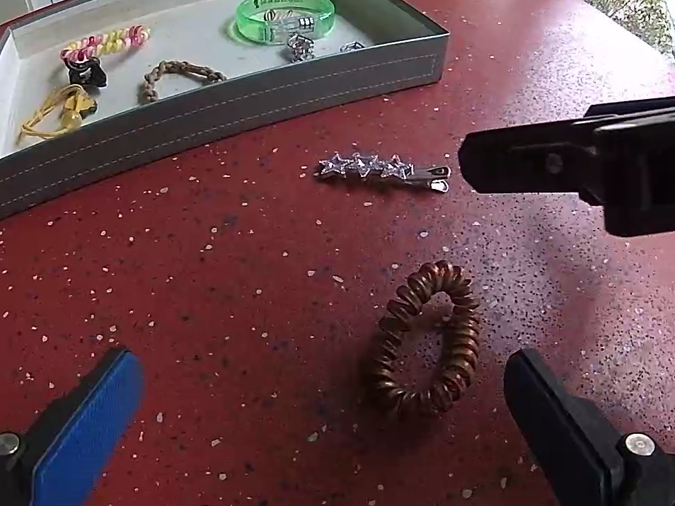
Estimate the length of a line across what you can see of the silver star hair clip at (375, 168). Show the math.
Real size ≈ 6.3 cm
Edges: (320, 162), (448, 177)
Apparent size = √((448 - 320)² + (177 - 162)²) = 129 px
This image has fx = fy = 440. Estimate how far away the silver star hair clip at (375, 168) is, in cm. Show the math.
Depth = focal length · real size / apparent size = 440 · 6.3 / 129 = 21.5 cm
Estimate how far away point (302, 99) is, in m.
0.232
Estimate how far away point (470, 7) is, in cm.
36.5
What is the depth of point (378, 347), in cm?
14.8
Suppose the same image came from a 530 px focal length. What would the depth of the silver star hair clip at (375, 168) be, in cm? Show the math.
Depth = focal length · real size / apparent size = 530 · 6.3 / 129 = 25.9 cm
